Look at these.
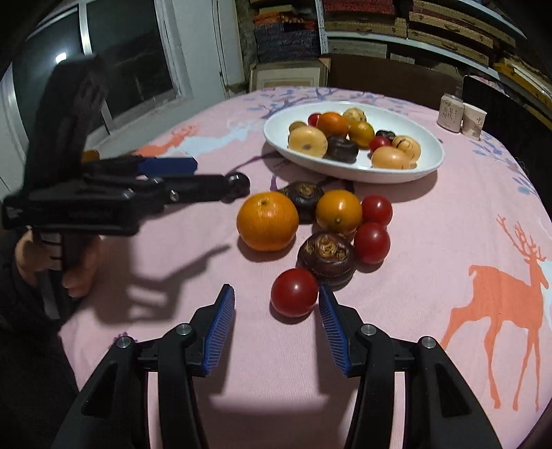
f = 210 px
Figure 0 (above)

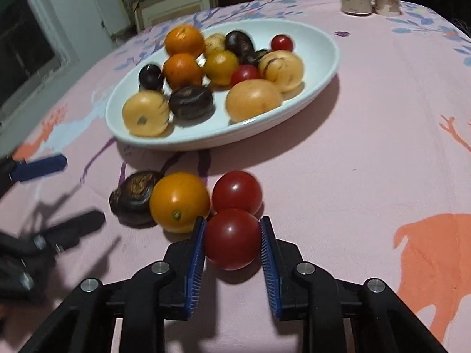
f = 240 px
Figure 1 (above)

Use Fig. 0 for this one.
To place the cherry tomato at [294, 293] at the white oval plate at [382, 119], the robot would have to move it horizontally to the right in the image.
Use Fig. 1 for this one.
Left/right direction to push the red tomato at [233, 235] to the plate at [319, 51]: right.
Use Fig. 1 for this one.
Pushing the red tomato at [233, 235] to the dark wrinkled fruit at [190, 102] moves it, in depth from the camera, farther
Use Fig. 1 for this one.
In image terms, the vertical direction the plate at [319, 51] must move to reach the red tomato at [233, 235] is down.
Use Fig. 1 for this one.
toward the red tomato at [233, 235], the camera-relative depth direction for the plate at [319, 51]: closer
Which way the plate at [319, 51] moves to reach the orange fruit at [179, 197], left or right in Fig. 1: left.
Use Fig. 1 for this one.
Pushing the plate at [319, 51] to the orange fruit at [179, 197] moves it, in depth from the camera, closer
